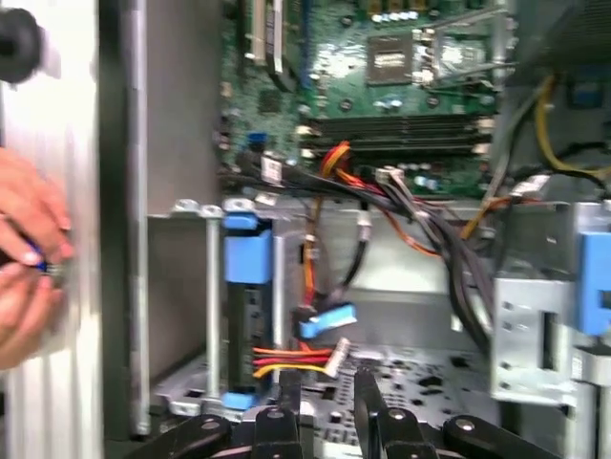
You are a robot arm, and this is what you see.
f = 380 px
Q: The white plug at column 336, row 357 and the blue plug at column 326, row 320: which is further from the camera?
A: I'd go with the white plug.
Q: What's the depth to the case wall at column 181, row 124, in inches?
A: Roughly 11.8 inches from the viewpoint.
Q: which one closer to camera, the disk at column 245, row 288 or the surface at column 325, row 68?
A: I'd say the disk at column 245, row 288.
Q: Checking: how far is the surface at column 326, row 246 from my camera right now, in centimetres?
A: 36.4 centimetres.
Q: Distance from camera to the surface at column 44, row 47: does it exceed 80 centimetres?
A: Nope
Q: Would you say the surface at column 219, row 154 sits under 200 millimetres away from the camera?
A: Nope
